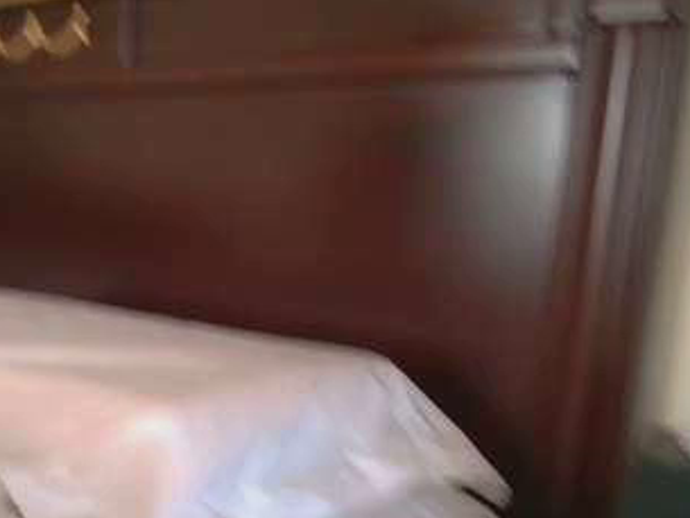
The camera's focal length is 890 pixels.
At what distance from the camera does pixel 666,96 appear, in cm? 84.3 cm
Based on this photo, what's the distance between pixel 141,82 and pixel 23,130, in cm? 26.2 cm
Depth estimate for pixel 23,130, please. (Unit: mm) 1323 mm
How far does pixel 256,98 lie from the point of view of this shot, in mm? 1077 mm
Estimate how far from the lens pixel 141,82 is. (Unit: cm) 118.0 cm
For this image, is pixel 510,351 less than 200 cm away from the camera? yes
